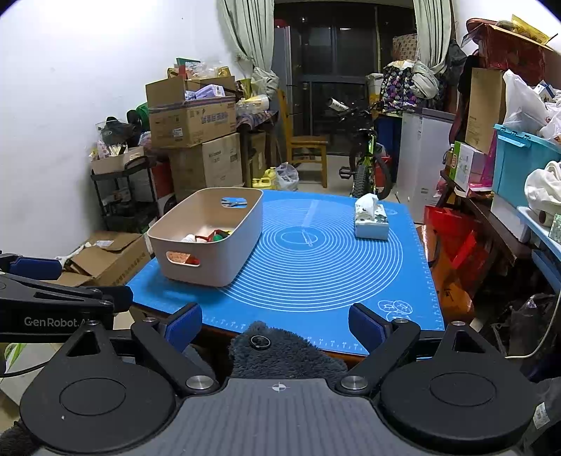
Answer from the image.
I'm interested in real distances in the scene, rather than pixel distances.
Could you work out the distance between the point at (202, 64) and the point at (416, 179)? Reply in plain English.
Answer: The distance is about 1.83 m.
Let me know the depth of the point at (312, 133). Reply in plain English.
Answer: Its depth is about 3.25 m.
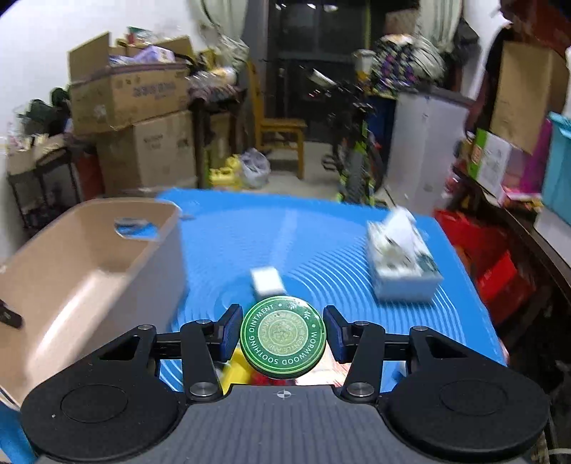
Could you work out the distance between the point at (337, 237) and the point at (460, 223)? Reply in plain English.
Answer: The distance is about 0.72 m.
Let me know the depth of the point at (390, 292). Reply in plain English.
Answer: Its depth is about 0.33 m.
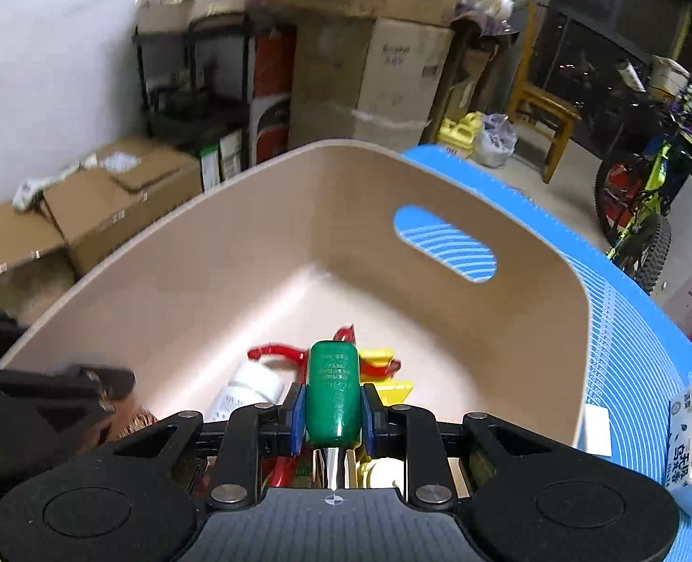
Could you work out the distance between the point at (533, 61) and the point at (441, 113)? Reply in plain English.
Answer: The distance is about 1.55 m.
Let me know the depth of the point at (549, 156). Reply in plain English.
Answer: Its depth is about 1.67 m.
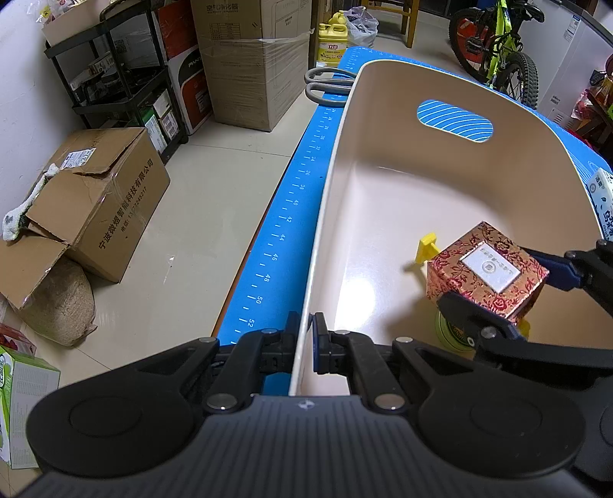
Could you work out the distance between the point at (154, 430) and the point at (181, 109)? Reply in plain English.
Answer: The distance is about 1.04 m.
Let me know the depth of the point at (116, 122). Reply in plain English.
Answer: Its depth is about 0.72 m.
